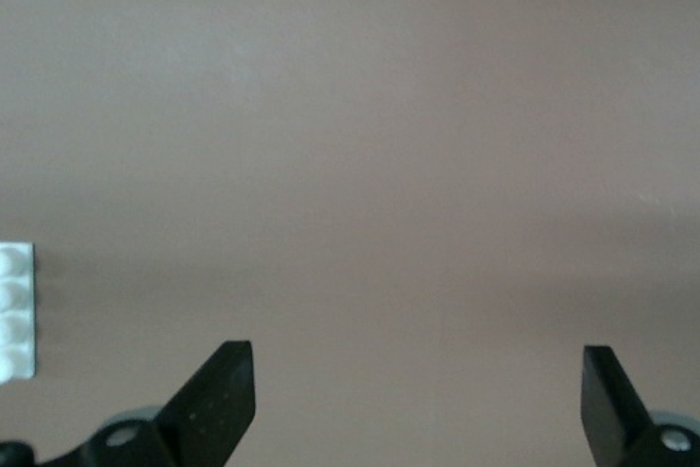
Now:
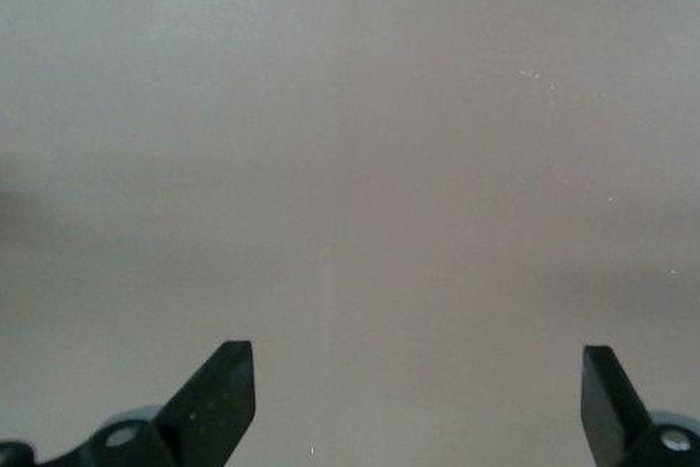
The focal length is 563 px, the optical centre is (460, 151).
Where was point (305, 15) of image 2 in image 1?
[414, 139]
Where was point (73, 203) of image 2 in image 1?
[157, 339]
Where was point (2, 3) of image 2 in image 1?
[94, 128]
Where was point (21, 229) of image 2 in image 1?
[99, 367]
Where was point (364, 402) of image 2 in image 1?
out of view
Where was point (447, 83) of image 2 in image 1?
[564, 210]
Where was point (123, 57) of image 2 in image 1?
[219, 183]
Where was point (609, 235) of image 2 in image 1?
out of view
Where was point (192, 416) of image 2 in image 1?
on the gripper
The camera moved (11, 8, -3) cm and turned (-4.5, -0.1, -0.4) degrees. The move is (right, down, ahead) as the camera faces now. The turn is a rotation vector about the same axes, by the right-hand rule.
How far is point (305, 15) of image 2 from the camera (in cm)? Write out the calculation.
Match in image 1: (414, 139)
Lens distortion: small
Corrected for the turn = (414, 139) rotated by (4.5, 0.1, 0.4) degrees = (415, 94)
Parallax in x = 415 - 305 = 110 px
Pixels from centre = 415 - 460 = -45 px
Depth = (focal length * move right - pixels from centre * move ahead) / parallax = (563 * 11 - (-45) * (-3)) / 110 = (6193 - 135) / 110 = 6058 / 110 = 55.1 cm
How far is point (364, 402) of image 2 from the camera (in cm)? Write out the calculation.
Match in image 1: out of view, so can't triangulate
Depth ~ 59.8 cm
